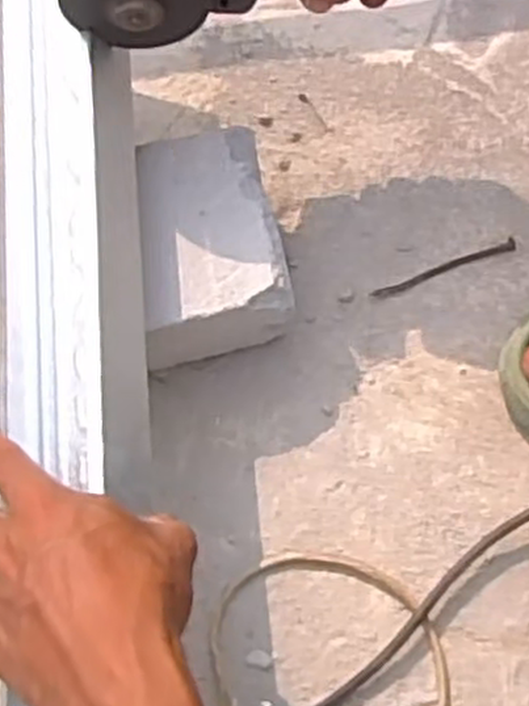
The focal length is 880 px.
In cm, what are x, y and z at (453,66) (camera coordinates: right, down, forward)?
(13.0, -19.8, 62.0)

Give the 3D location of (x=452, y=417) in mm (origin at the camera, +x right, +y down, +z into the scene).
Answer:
(115, 40, 555)

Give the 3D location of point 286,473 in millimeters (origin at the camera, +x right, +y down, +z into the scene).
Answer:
(13, 74, 541)

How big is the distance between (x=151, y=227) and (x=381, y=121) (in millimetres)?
201

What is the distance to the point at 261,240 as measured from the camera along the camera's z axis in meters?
0.502

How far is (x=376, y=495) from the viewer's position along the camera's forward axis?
1.771 ft

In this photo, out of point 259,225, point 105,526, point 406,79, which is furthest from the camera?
point 406,79

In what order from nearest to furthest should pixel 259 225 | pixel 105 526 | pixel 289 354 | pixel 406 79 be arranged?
1. pixel 105 526
2. pixel 259 225
3. pixel 289 354
4. pixel 406 79

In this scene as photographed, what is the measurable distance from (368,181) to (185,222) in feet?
0.503

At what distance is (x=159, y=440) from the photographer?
21.11 inches

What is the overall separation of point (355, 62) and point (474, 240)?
15.4 cm

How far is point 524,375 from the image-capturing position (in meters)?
0.530

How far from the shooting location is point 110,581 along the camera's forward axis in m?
0.339

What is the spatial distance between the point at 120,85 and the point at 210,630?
0.313 metres

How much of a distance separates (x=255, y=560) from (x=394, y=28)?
1.247 ft

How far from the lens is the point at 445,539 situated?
1.754 feet

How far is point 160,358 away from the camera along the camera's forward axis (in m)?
0.554

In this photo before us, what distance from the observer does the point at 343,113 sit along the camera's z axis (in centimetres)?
61.2

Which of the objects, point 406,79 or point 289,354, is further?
point 406,79

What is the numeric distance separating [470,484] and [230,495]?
0.479ft

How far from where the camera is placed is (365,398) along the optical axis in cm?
55.5

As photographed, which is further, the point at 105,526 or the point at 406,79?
the point at 406,79

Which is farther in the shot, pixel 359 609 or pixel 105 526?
pixel 359 609
